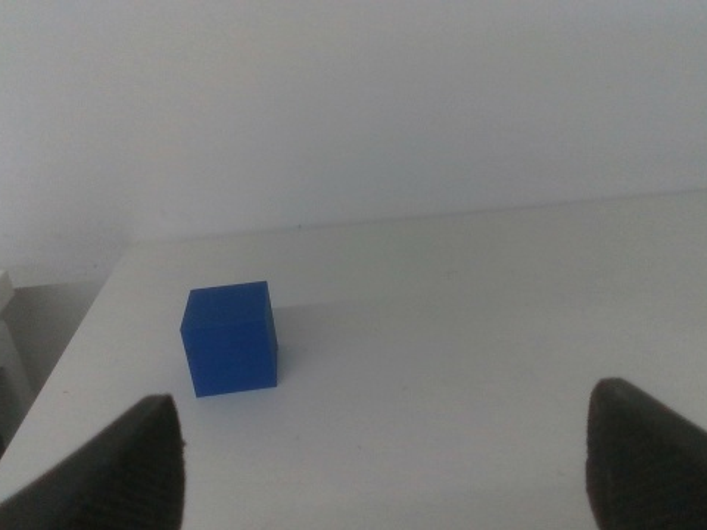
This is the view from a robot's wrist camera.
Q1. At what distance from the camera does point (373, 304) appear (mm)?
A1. Its depth is about 510 millimeters.

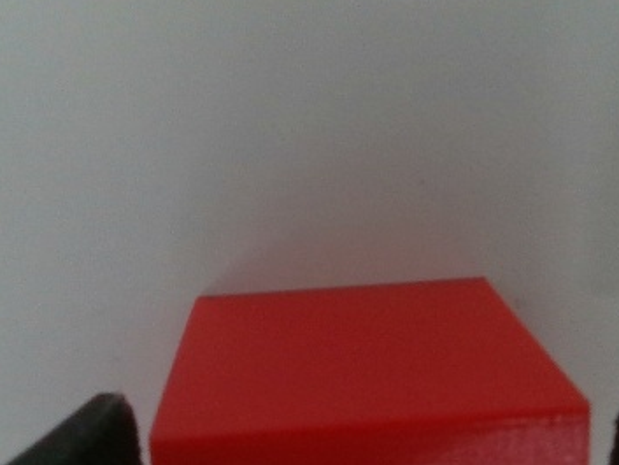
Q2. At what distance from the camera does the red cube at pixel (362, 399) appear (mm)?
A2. Its depth is about 98 millimeters.

